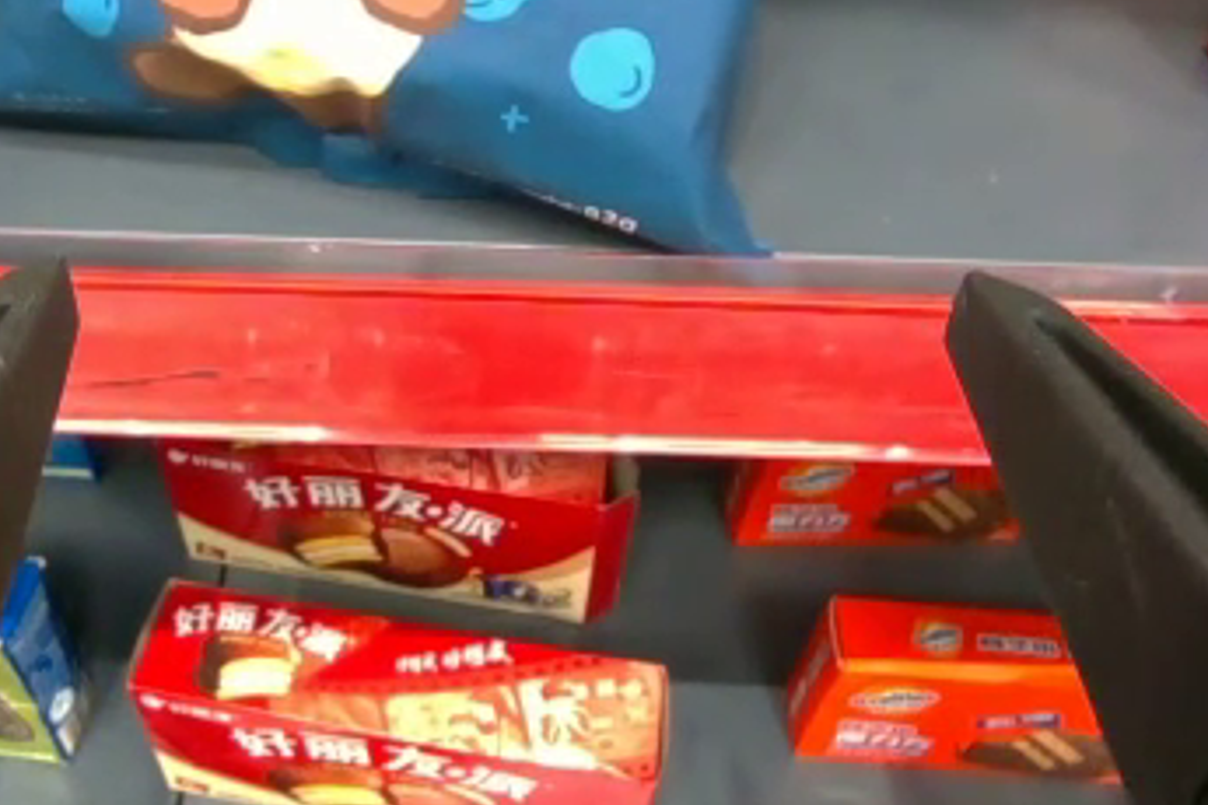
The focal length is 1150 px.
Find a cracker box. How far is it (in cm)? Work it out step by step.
Location: (463, 740)
Edge pixels: (131, 682), (658, 773)
Size in pixels = √((658 - 131)² + (773 - 682)²) = 535 px
Physical size ≈ 22.7 cm
Depth = focal length · physical size / size in pixels = 1150 · 22.7 / 535 = 48.8 cm
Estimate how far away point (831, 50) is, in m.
0.305
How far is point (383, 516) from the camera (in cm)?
58.4
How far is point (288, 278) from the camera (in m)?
0.248
